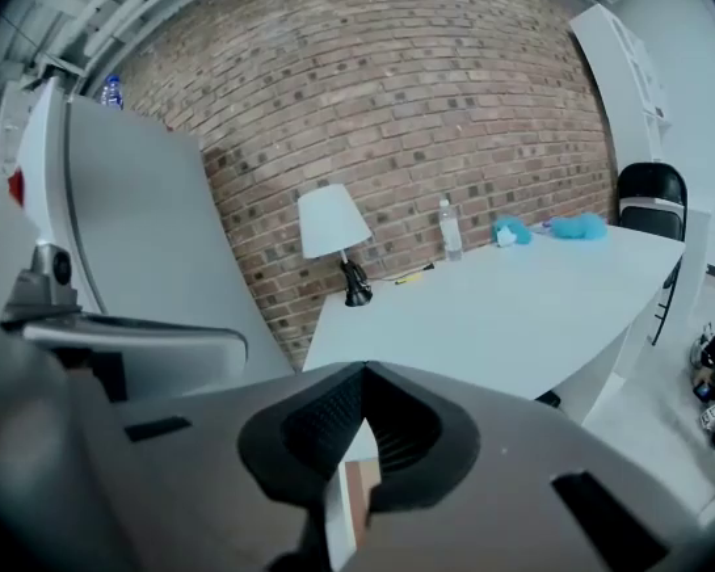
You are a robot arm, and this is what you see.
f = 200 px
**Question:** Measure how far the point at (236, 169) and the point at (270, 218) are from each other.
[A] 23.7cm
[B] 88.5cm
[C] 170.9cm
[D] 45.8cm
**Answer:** [A] 23.7cm

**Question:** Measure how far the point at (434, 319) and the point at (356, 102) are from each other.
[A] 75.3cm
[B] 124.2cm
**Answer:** [A] 75.3cm

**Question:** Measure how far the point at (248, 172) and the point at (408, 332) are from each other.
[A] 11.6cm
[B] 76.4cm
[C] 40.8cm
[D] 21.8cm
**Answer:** [B] 76.4cm

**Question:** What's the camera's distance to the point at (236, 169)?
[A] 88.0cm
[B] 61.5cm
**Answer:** [B] 61.5cm

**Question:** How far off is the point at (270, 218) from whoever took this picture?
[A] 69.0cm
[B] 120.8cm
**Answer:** [A] 69.0cm

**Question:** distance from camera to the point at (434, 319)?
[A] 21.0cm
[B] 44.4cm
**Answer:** [B] 44.4cm

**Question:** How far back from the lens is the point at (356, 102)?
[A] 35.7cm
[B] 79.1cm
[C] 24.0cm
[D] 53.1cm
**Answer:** [D] 53.1cm

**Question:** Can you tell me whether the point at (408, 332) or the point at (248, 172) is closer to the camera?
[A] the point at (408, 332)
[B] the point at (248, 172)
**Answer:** [A] the point at (408, 332)

